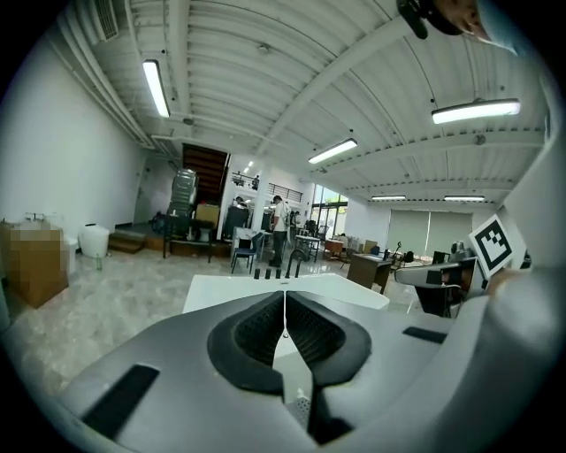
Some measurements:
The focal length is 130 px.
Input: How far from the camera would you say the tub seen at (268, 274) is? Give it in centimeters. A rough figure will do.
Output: About 109 centimeters
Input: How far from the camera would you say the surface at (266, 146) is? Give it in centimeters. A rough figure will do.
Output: About 273 centimeters
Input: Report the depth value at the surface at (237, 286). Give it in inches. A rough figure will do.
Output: About 35 inches
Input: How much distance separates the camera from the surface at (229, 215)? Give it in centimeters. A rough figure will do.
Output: About 328 centimeters
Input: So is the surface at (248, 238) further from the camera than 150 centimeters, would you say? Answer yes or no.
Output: Yes
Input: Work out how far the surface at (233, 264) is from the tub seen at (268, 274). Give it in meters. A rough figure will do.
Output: About 1.53 meters
